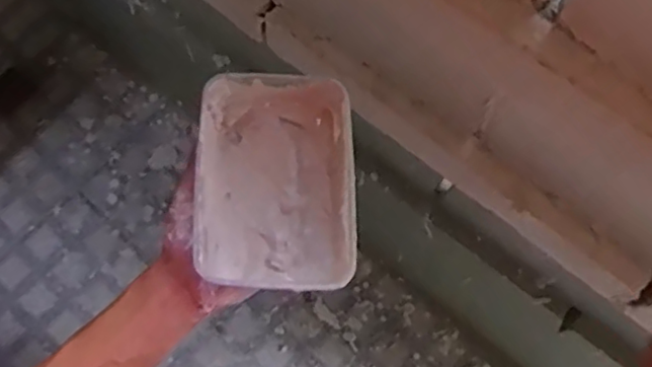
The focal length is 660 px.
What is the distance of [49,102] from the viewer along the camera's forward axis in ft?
5.417

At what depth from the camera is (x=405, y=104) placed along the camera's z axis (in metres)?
0.866

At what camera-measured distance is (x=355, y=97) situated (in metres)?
0.917

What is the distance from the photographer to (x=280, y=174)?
0.520 meters

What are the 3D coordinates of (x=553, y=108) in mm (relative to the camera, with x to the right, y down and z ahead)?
(241, -79, 696)

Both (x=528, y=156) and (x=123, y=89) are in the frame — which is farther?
(x=123, y=89)

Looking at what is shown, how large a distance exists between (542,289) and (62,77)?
4.123ft

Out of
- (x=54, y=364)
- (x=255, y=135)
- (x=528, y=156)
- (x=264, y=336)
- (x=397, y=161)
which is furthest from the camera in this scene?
(x=264, y=336)

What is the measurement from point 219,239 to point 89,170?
4.077 ft

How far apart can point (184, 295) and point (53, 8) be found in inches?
52.14

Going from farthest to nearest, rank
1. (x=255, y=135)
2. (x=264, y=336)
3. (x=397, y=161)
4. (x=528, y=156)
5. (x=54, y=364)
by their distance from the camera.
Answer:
(x=264, y=336) → (x=397, y=161) → (x=528, y=156) → (x=255, y=135) → (x=54, y=364)

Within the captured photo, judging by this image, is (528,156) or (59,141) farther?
(59,141)

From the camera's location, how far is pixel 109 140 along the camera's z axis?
65.25 inches

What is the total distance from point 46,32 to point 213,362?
2.929ft

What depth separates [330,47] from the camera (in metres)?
0.895

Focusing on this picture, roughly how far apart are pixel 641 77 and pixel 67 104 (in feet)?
4.735

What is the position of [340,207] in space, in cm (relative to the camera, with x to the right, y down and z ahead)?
(1.1, 1.8, 49.6)

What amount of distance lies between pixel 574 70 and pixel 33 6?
1.376 meters

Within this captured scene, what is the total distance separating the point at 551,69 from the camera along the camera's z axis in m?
0.576

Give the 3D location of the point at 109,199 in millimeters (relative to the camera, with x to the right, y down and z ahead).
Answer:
(-531, 39, 1611)

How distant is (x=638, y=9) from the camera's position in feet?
1.731

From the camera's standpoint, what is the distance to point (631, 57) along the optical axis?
560mm

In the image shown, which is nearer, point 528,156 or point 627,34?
point 627,34
